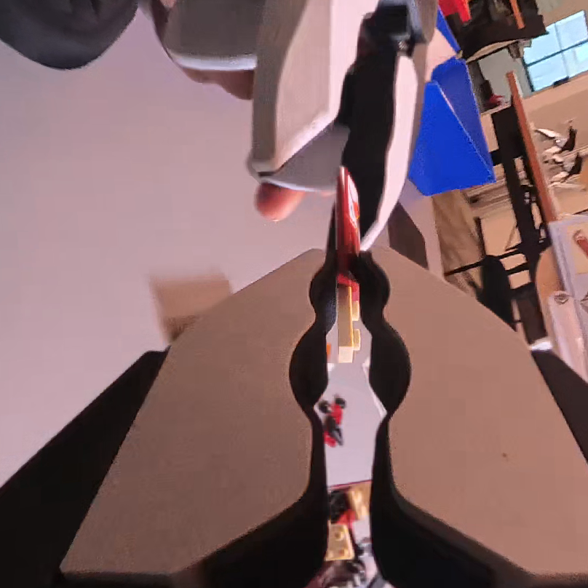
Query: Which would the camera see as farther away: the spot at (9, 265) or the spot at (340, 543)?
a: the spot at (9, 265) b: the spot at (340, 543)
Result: b: the spot at (340, 543)
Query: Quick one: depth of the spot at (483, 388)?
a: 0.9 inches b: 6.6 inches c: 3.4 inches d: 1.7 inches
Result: c: 3.4 inches
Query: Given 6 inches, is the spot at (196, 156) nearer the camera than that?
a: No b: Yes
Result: a: No
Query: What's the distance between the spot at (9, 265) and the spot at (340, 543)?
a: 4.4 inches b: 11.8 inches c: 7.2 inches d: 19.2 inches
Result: c: 7.2 inches
